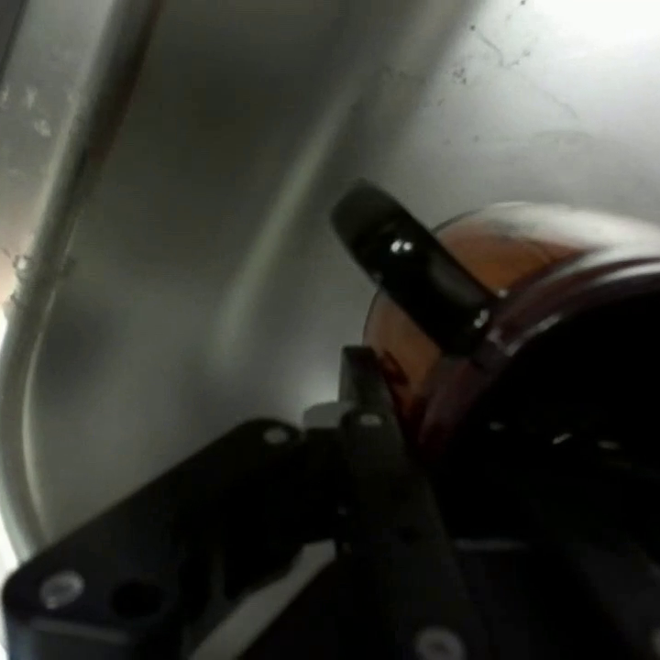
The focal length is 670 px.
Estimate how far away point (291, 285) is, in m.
0.286
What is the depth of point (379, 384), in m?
0.146
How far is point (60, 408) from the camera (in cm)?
21.6
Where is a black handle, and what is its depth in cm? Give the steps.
Position in the image: (415, 267)
Edge pixels: (388, 294), (439, 242)
Span in pixels = sqrt((439 - 388)**2 + (294 - 242)**2) = 73 px
True span ~ 1.5 cm
Distance from the camera = focal length * true span / span in pixels = 670 * 1.5 / 73 = 13.8 cm
